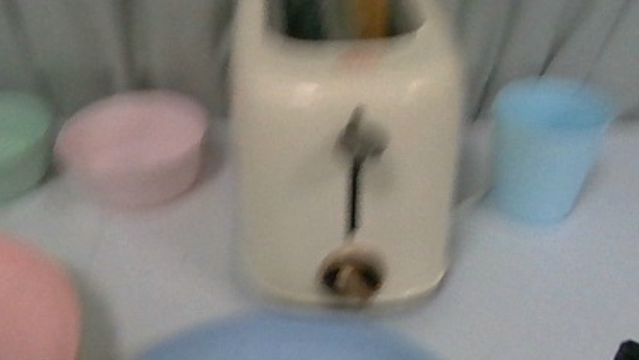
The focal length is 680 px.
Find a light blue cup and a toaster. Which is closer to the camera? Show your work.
Light blue cup: at (543, 175), depth ≈ 45.6 cm
Toaster: at (345, 124), depth ≈ 33.8 cm
Comparison: 33.8 < 45.6
Answer: toaster
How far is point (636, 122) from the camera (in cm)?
58.0
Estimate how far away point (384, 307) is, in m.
0.43
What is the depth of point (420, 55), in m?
0.35
